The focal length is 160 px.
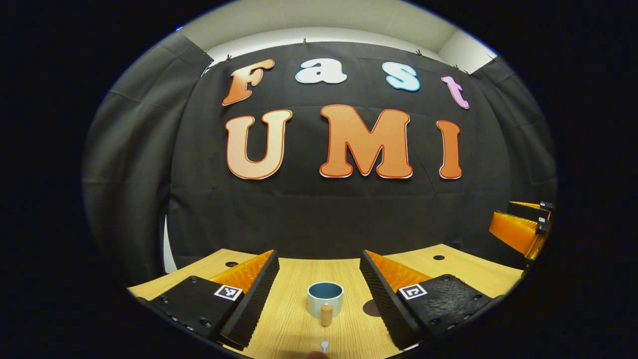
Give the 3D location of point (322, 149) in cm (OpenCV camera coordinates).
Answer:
(1.6, -14.1, 59.2)

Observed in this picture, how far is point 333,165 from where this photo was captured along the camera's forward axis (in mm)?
583

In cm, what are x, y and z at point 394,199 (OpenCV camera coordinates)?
(31.2, 7.7, 59.9)

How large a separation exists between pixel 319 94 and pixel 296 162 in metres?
0.35

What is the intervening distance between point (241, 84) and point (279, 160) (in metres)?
0.53

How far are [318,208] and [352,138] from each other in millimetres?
327

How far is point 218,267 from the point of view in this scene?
469 millimetres

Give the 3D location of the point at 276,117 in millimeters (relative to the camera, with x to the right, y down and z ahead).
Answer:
(-173, -305, 591)

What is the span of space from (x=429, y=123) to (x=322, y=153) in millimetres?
561

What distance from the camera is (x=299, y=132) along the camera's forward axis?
0.59 metres

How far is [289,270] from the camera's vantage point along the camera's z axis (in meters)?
0.52

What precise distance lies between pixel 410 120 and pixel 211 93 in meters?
1.03

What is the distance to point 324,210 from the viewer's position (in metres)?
0.60

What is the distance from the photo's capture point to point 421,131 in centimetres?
58.4

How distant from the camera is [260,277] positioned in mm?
95

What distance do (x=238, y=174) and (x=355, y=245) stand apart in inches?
23.04

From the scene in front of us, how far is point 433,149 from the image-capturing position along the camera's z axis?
582 millimetres

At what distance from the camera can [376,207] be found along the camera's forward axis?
60.0cm
